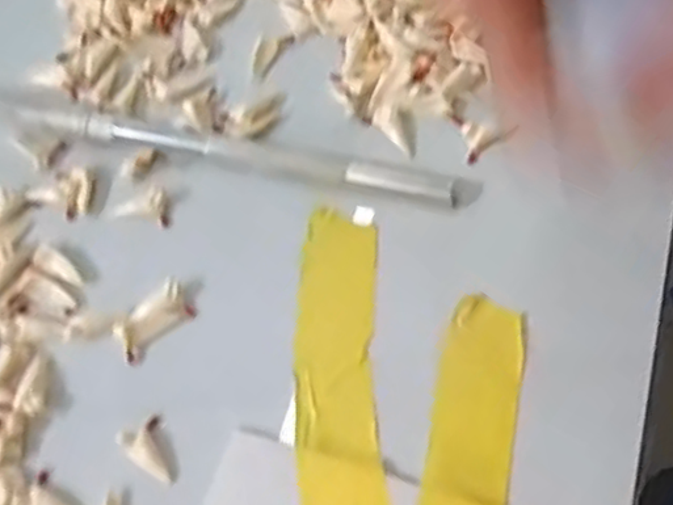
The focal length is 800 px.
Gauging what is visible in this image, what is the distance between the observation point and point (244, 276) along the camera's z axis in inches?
8.55

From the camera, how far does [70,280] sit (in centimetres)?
21.8

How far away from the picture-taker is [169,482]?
19.0 centimetres

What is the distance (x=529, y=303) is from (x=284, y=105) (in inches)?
3.67

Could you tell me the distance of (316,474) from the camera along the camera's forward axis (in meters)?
0.187

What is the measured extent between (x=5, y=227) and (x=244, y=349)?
0.075 meters

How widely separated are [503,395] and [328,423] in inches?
1.71

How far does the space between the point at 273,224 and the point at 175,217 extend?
27 mm

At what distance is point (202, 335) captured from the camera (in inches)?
8.24

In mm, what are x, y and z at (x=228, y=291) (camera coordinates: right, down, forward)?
(-28, 11, 215)

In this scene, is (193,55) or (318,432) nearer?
(318,432)

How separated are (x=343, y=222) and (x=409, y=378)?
4.8 cm

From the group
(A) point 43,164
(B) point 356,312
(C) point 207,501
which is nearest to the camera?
(C) point 207,501

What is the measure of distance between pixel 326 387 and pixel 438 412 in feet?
0.094

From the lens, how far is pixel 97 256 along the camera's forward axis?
222 mm

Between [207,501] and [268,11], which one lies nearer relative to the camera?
[207,501]

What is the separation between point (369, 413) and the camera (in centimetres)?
19.4

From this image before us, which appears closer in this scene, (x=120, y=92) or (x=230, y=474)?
(x=230, y=474)

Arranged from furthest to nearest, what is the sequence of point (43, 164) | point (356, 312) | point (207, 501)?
point (43, 164)
point (356, 312)
point (207, 501)

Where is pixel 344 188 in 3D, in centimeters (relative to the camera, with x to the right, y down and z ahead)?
(0.3, -1.7, 22.0)

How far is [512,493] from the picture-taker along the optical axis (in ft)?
0.594

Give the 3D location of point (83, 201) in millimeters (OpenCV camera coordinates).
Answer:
(-70, -14, 228)

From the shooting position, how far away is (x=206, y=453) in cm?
19.3
